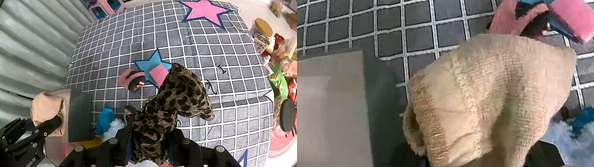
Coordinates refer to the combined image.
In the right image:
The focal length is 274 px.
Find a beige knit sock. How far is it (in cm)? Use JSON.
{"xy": [485, 100], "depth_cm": 8.8}
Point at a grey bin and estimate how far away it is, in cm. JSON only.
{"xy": [304, 105], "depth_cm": 24.3}
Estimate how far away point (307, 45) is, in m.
0.363
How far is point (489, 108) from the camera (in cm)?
8.8
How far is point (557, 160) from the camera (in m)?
0.086
